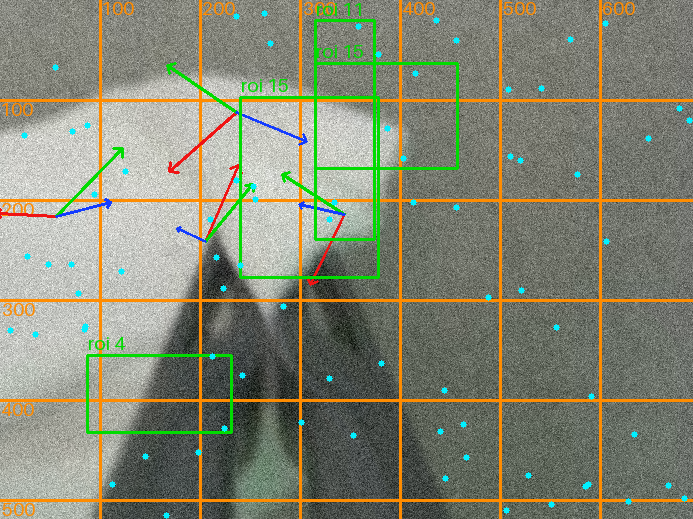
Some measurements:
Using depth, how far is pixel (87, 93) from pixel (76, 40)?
14 millimetres
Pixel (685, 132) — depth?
164 millimetres
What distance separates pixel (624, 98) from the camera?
166 millimetres
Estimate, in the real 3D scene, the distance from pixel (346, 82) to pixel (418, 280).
45 millimetres
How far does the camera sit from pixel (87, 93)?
164 millimetres
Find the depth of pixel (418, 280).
156 millimetres
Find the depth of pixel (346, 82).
166 millimetres
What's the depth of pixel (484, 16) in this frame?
170 millimetres
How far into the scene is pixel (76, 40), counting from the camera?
167 millimetres
